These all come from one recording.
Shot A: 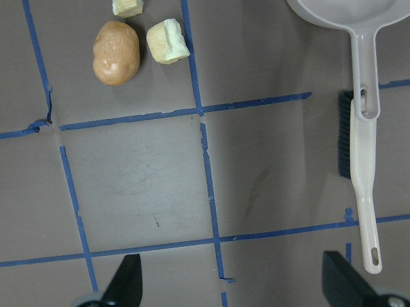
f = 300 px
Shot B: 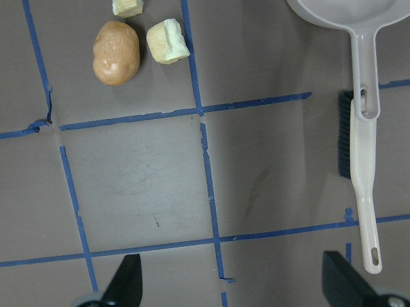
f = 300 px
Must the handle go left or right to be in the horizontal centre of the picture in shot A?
Left
